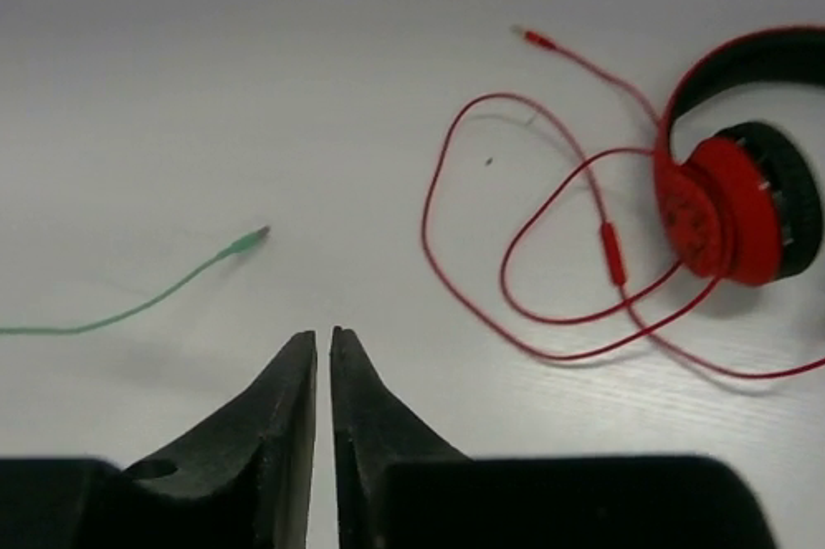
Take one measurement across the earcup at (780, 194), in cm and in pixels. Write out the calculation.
Physical size ≈ 8.2 cm
Endpoints: (750, 120), (809, 264)
Size in pixels = √((809 - 750)² + (264 - 120)²) = 156 px
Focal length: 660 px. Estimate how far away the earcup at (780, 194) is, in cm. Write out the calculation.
Depth = focal length × physical size / size in pixels = 660 × 8.2 / 156 = 34.7 cm
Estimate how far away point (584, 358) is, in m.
0.387
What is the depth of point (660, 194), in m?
0.384
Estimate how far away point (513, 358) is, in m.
0.407
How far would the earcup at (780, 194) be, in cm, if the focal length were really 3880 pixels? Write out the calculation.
Depth = focal length × physical size / size in pixels = 3880 × 8.2 / 156 = 203.9 cm
